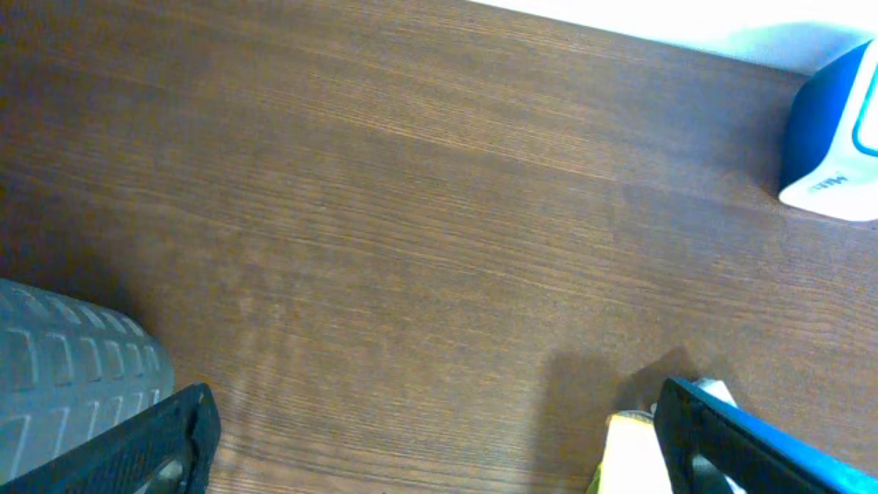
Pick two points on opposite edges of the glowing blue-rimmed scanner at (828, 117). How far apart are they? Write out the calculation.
Physical size ~ 12.7 cm
Edges: (828, 65), (828, 214)
Apparent size = 214 - 65 = 149 px
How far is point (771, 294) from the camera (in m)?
0.38
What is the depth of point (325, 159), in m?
0.37
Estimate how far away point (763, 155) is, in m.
0.41
